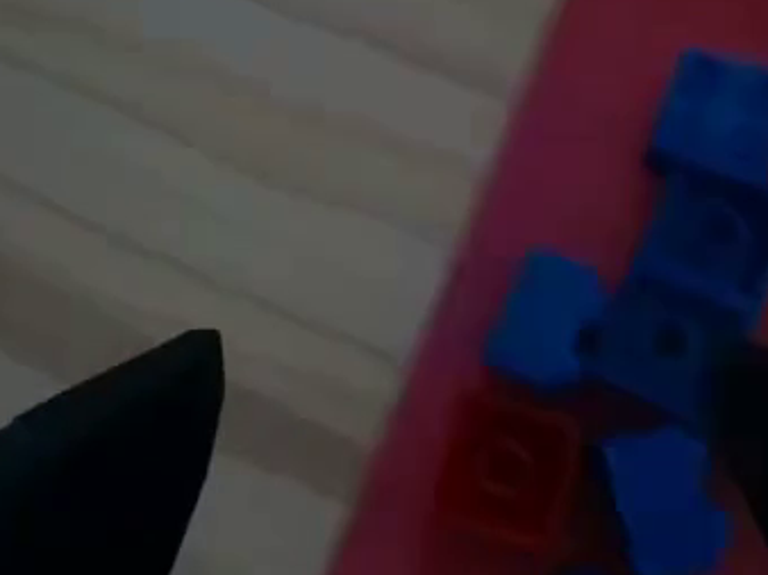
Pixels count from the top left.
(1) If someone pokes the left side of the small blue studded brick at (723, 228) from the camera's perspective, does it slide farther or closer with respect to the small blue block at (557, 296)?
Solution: farther
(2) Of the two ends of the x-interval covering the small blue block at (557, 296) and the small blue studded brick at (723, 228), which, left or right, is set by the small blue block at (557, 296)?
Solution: left
